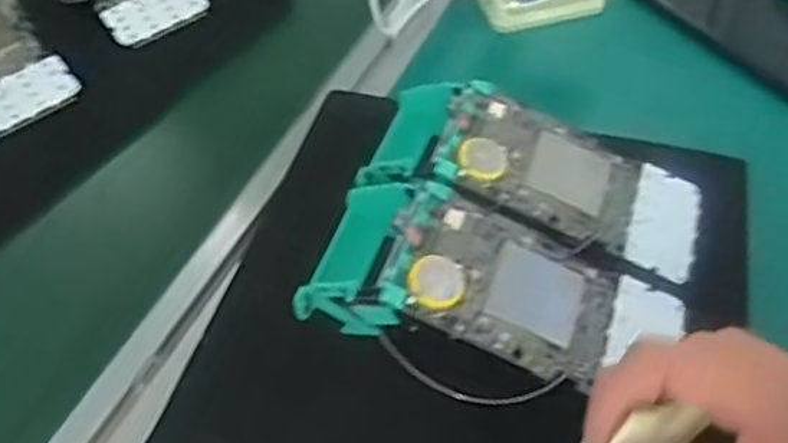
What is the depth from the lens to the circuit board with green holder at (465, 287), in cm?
37.3
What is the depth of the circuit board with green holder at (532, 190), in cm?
43.0
